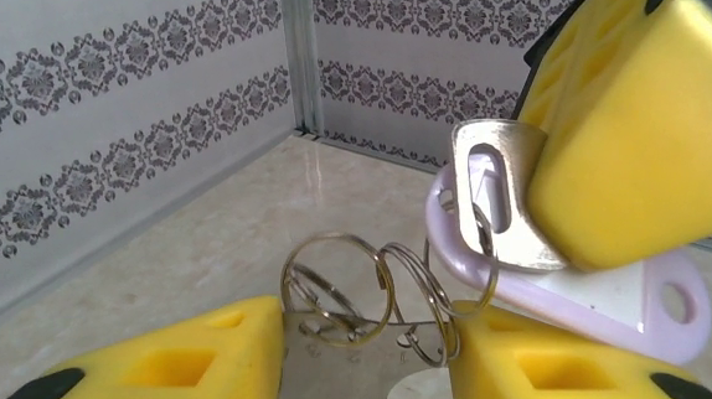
Q: Suppose the lilac tag at x=608, y=307 and the key at x=501, y=195 switched positions. On which side of the lilac tag at x=608, y=307 would the key at x=501, y=195 then be, right or left?
A: right
Q: Suppose the lilac tag at x=608, y=307 and the key at x=501, y=195 swapped spots. In the image, which side of the lilac tag at x=608, y=307 would the key at x=501, y=195 then be on: left or right?
A: right
Q: In OpenGL-style texture coordinates with v = 0 at the bottom of the image, which has the greater v, the key at x=501, y=195 or the lilac tag at x=608, y=307?
A: the key
